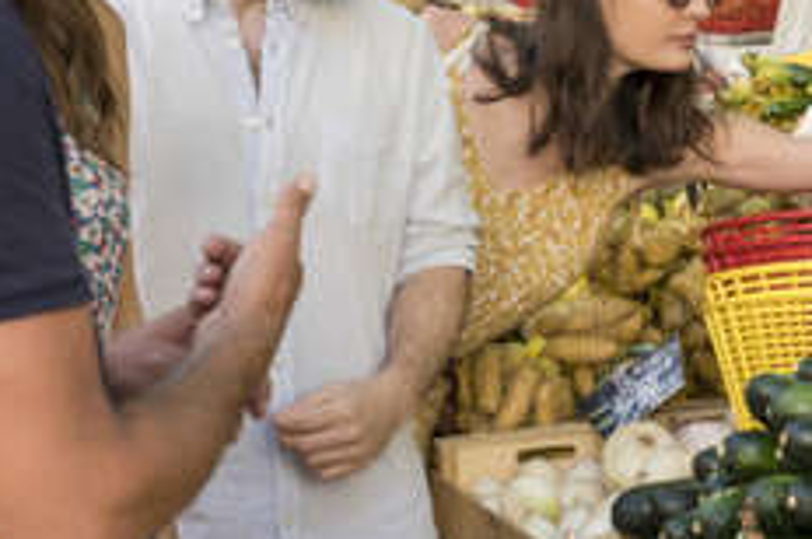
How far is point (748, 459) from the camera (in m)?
2.73
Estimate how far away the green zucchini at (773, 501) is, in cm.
256.2
